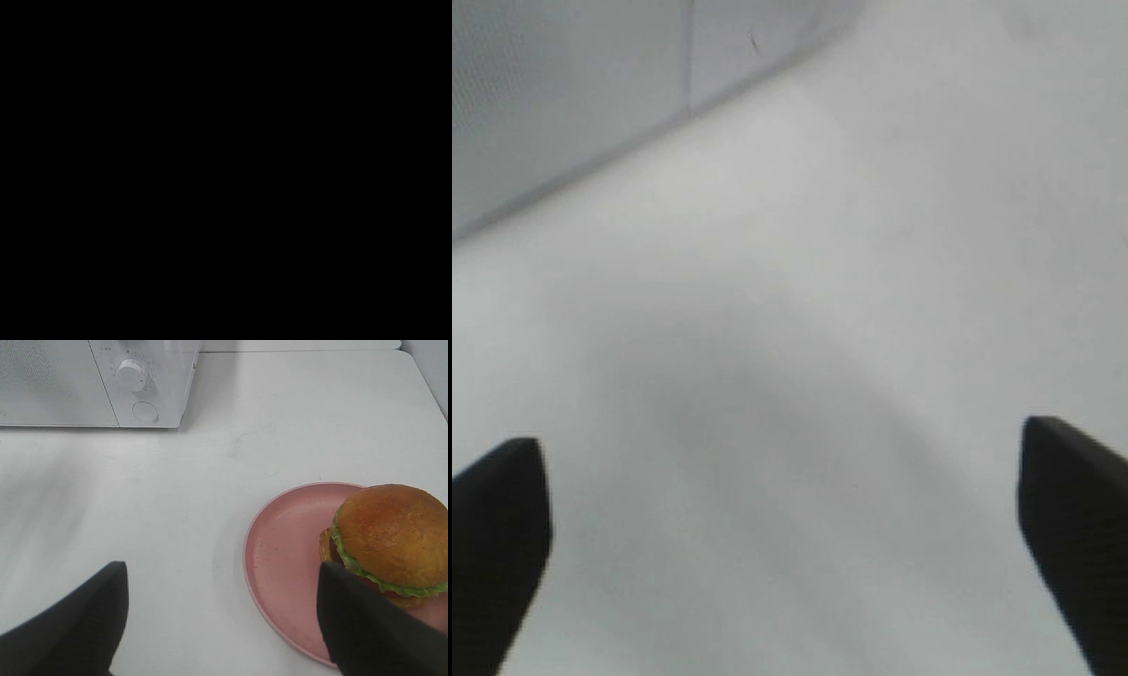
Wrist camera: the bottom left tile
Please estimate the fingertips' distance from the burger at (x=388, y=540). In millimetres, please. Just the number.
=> 207
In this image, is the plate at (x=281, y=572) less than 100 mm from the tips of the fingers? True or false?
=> False.
